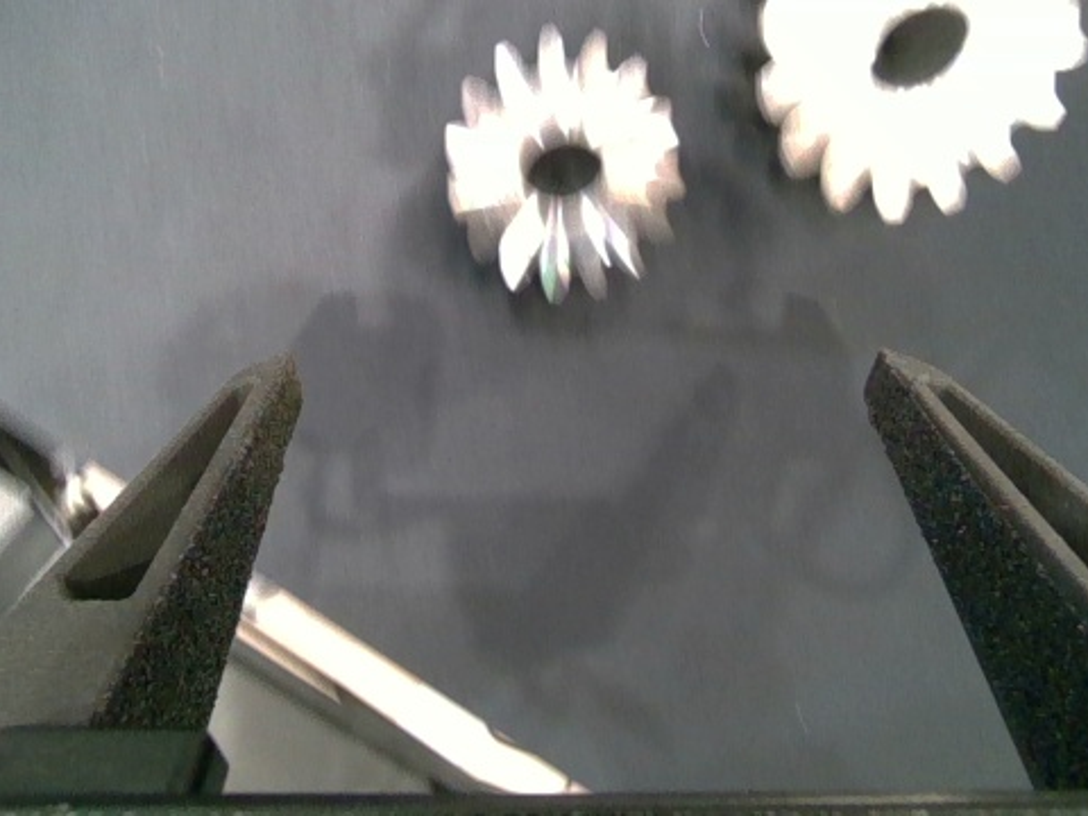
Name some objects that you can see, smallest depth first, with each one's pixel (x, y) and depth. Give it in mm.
white plastic gear: [848, 128]; 121 mm
white plastic gear: [590, 105]; 126 mm

